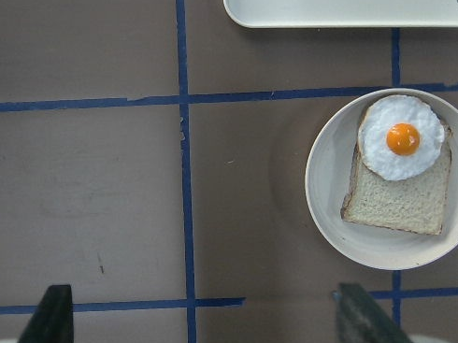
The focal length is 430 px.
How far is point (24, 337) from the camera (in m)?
0.114
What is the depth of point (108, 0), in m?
0.482
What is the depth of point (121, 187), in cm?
49.7
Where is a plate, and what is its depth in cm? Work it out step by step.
Position in the image: (379, 248)
Endpoints: (384, 90), (384, 268)
Size in the image = 268 − 90 = 178 px
Real size ≈ 19.8 cm
Depth = focal length × real size / size in the image = 430 × 19.8 / 178 = 47.8 cm
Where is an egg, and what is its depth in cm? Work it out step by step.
Position in the image: (400, 133)
Endpoints: (377, 173), (422, 102)
Size in the image = √((422 − 377)² + (173 − 102)²) = 84 px
Real size ≈ 9.0 cm
Depth = focal length × real size / size in the image = 430 × 9.0 / 84 = 46.1 cm
